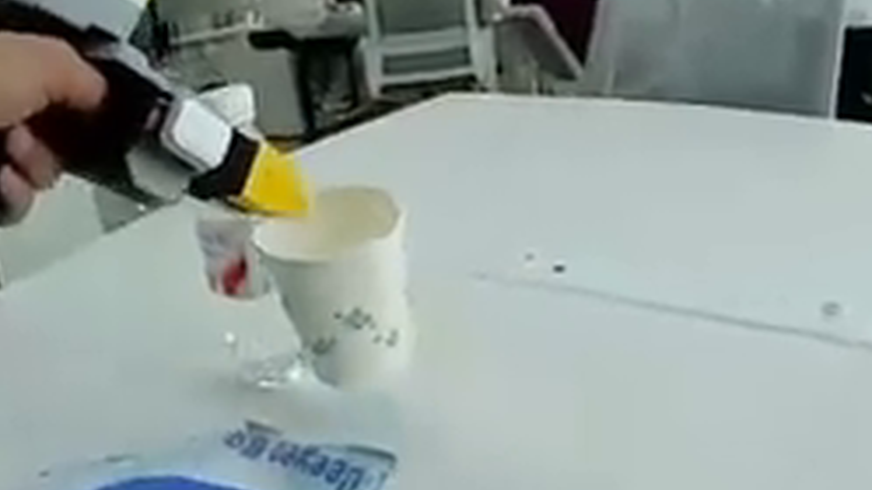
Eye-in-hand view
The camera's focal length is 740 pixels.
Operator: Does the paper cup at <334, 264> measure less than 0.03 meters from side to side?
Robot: No
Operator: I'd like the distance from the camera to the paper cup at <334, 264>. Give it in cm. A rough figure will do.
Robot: 33
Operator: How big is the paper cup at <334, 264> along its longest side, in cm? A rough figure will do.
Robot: 9
